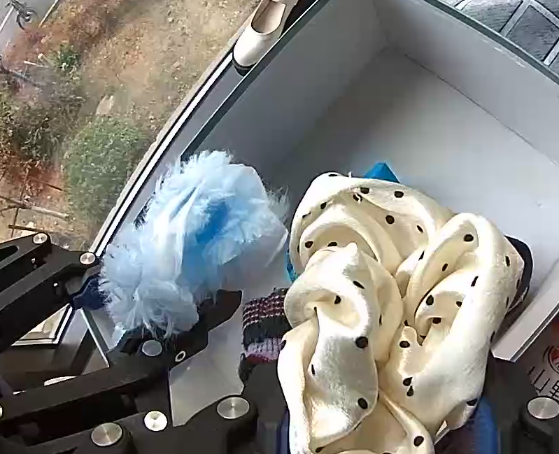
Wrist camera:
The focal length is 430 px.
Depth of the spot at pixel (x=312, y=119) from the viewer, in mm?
313mm
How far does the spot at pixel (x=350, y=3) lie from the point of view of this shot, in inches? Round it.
9in
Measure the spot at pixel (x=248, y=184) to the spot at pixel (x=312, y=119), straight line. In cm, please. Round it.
18cm
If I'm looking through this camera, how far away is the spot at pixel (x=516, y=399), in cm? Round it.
7cm
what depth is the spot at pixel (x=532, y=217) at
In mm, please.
241mm
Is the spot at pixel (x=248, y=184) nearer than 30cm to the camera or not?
yes
